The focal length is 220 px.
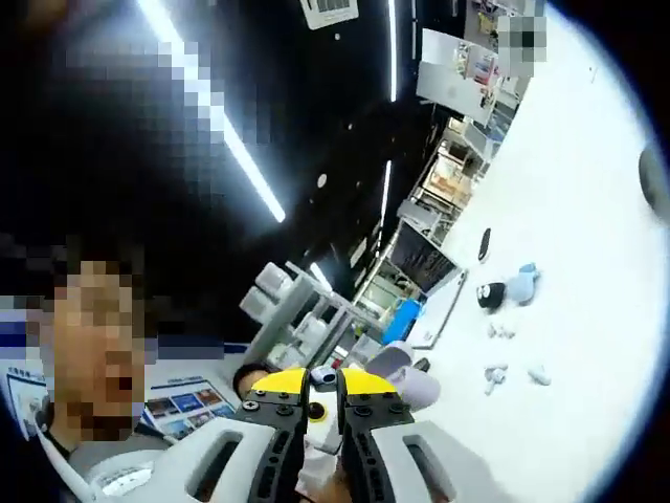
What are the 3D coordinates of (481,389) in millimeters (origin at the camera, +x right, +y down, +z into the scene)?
(165, 133, 165)

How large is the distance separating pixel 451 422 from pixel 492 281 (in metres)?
0.235

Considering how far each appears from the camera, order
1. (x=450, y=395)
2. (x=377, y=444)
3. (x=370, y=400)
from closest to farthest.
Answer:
(x=377, y=444) → (x=370, y=400) → (x=450, y=395)

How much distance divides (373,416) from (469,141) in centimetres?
265.9

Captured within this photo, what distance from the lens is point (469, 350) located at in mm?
248

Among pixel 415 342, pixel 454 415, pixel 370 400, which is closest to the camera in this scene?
pixel 370 400

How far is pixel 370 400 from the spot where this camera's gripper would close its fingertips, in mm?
55

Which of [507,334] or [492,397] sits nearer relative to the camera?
[492,397]

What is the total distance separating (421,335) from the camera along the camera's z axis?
0.571 m

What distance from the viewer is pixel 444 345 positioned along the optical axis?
1.176ft

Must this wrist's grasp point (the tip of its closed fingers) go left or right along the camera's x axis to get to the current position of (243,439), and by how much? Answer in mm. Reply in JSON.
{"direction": "left", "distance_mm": 36}

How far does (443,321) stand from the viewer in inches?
17.50

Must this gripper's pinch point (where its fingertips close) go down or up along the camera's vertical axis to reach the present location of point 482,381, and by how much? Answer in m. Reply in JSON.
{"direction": "down", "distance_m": 0.072}

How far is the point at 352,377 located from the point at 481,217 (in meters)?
0.697

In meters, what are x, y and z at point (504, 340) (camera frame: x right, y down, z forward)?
(0.199, 0.084, 0.178)

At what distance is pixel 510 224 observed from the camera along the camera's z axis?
0.986 feet

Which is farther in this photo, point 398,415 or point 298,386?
point 298,386

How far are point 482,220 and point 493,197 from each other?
0.081 meters

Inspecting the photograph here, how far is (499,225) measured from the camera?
361 millimetres

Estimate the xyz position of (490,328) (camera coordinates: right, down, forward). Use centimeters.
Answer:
(21.6, 8.3, 22.4)

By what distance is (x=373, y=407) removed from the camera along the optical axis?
0.068m

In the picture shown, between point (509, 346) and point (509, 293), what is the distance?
0.284ft

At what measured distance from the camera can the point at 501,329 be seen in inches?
7.64

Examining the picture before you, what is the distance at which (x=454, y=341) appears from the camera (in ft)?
1.052

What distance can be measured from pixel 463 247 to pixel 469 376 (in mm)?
547

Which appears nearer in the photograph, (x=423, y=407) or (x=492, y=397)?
(x=492, y=397)

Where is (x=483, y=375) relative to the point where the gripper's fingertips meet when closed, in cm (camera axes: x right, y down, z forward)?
(16.4, 6.8, 5.1)
